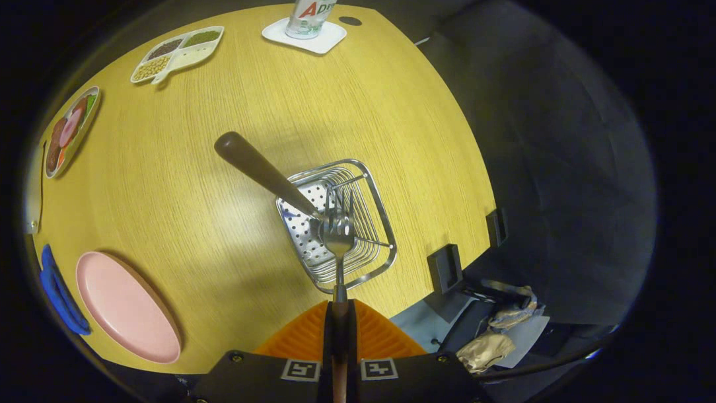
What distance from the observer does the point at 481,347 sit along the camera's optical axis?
0.743m

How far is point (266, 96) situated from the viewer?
249mm

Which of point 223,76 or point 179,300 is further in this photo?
point 223,76

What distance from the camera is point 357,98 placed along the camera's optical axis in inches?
12.15

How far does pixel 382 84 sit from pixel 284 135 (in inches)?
8.62

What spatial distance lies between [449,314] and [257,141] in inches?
65.43

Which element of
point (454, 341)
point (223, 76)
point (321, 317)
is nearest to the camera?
point (321, 317)

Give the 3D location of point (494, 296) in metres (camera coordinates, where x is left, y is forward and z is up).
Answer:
(-0.800, 0.948, -0.600)

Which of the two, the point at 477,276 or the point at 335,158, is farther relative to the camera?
the point at 477,276

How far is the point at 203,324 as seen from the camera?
17.4 centimetres

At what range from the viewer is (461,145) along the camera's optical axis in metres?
0.406

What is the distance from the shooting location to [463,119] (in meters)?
0.429

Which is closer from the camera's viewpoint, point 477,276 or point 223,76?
point 223,76

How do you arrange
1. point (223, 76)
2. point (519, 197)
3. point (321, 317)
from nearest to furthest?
1. point (321, 317)
2. point (223, 76)
3. point (519, 197)

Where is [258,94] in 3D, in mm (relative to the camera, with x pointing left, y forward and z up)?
(133, 245, 174)

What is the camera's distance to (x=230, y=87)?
0.747 ft

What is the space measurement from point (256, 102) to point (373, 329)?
312 millimetres

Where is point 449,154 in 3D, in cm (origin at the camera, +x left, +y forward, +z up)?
(-17.5, 38.2, 10.6)

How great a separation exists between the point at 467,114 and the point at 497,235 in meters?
0.363

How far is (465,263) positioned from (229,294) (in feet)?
1.343

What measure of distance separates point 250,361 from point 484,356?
1251 millimetres

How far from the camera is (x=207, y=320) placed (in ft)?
0.586

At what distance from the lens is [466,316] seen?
2.860 ft
